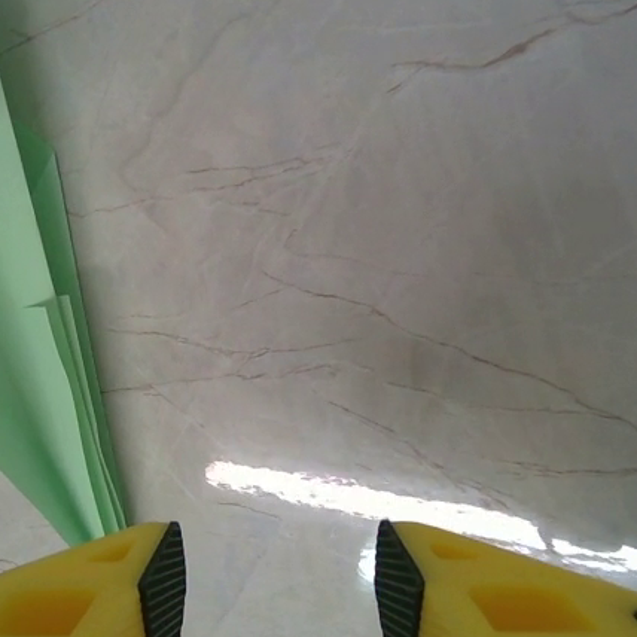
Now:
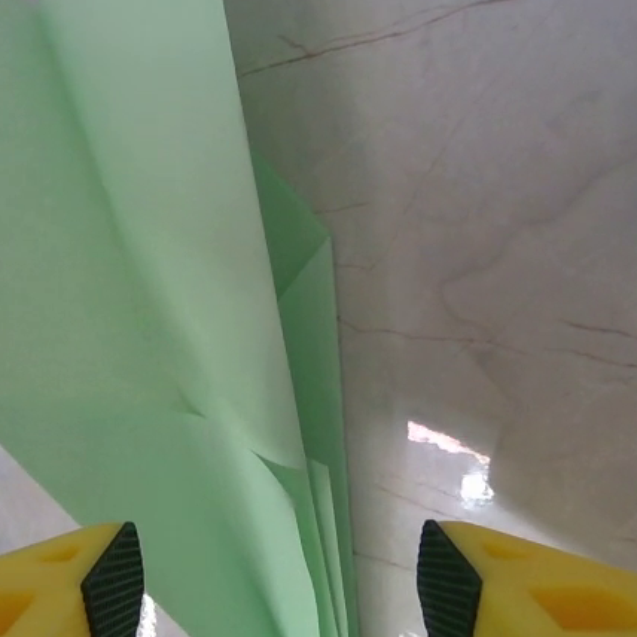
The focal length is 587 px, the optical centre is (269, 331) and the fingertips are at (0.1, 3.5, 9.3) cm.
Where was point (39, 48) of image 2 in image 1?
out of view
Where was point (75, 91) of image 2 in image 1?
out of view
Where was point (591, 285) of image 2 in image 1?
[194, 144]
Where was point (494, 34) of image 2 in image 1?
[123, 9]
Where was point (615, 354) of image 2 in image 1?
[214, 183]
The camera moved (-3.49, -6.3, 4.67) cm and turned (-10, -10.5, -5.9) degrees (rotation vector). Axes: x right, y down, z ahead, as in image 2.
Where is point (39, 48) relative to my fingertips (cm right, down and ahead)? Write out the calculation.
In image 1: out of view, so can't triangulate
Depth by eye ≈ 13.8 cm
Right of the camera = (x - centre x) · depth / focal length = (39 - 269) · 13.8 / 587 = -5.4 cm
Down from the camera = (y - centre y) · depth / focal length = (48 - 331) · 13.8 / 587 = -6.7 cm
Offset = (right, down, depth) - fingertips = (-5.4, -6.7, 13.8) - (0.1, 3.5, 9.3) = (-5.5, -10.2, 4.5) cm
Between the fingers? no
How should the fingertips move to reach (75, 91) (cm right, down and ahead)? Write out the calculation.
In image 1: out of view, so can't triangulate
Depth by eye ≈ 13.5 cm
Right of the camera = (x - centre x) · depth / focal length = (75 - 269) · 13.5 / 587 = -4.5 cm
Down from the camera = (y - centre y) · depth / focal length = (91 - 331) · 13.5 / 587 = -5.5 cm
Offset = (right, down, depth) - fingertips = (-4.5, -5.5, 13.5) - (0.1, 3.5, 9.3) = (-4.6, -9.0, 4.2) cm
Between the fingers? no
